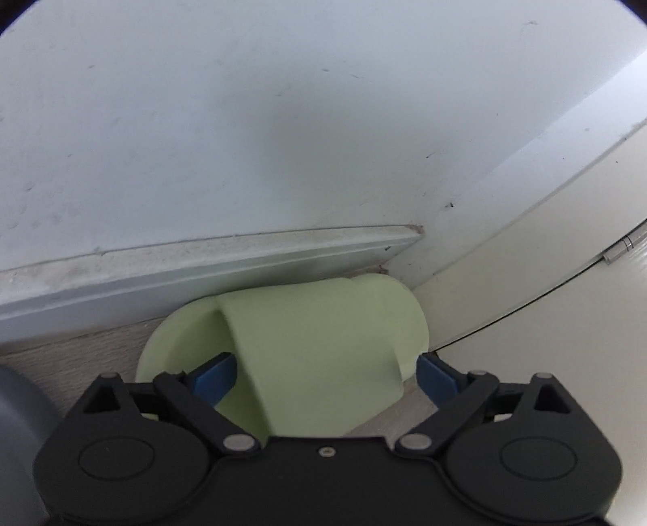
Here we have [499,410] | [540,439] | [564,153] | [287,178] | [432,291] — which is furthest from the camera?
[432,291]

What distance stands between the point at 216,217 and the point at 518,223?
10.07 inches

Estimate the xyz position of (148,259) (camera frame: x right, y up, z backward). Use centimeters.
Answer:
(-7.7, 0.9, -11.1)

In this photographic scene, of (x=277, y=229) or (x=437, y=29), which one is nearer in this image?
(x=437, y=29)

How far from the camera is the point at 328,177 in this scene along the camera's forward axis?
0.136 meters

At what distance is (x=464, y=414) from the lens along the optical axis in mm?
69

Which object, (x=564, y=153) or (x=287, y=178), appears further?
(x=564, y=153)

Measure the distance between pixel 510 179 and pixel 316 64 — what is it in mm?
246

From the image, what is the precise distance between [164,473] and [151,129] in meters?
0.084

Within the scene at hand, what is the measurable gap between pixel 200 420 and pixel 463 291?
0.281m

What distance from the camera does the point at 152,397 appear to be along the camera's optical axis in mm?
79

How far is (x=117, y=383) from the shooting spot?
0.246ft

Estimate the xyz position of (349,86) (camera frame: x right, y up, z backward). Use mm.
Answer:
(7, 64, -85)

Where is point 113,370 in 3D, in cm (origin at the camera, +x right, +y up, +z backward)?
(-12.0, -5.0, -13.0)

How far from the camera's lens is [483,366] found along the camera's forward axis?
28.8cm

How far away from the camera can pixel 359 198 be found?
0.576ft

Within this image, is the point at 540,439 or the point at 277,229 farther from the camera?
the point at 277,229

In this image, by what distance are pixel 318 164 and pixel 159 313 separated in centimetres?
11.9

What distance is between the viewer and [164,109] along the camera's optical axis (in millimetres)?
61

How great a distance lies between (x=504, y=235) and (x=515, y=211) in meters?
0.027

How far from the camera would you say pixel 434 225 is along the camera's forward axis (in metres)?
0.302

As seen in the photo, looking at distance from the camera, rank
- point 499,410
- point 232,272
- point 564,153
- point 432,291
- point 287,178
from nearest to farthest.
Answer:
point 499,410, point 287,178, point 232,272, point 564,153, point 432,291

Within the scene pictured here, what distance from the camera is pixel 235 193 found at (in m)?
0.114
